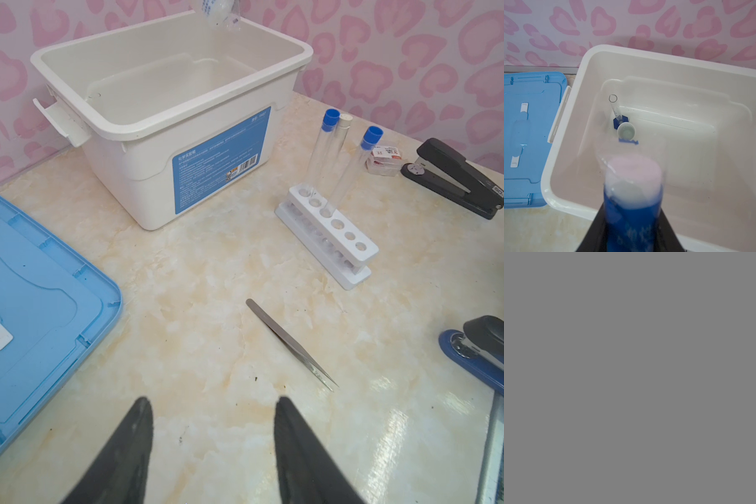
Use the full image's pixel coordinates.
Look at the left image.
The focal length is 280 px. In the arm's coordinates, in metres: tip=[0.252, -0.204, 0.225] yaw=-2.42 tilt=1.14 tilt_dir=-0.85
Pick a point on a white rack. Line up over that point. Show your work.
White rack: pixel (327, 238)
Where the gripper would land: (204, 464)
Offset right in the image ≈ 0.162 m
Offset up in the image ≈ 0.226 m
Image right, in the arm's axes = (cos(yaw), sin(yaw)) = (cos(-2.42), sin(-2.42)) = (-0.751, -0.661)
Image up, in the arm's axes = (-sin(yaw), cos(yaw)) = (0.661, -0.751)
Move = offset right × image right + offset up × image up = 0.162 × (-0.751, -0.661) + 0.226 × (0.661, -0.751) = (0.028, -0.277) m
New position = tip + move = (0.252, -0.204) + (0.028, -0.277) = (0.280, -0.481) m
Length of the move = √(0.028² + (-0.277)²) = 0.278 m
Lined up before moving (within 0.02 m)? 0.278 ≥ 0.02, so no
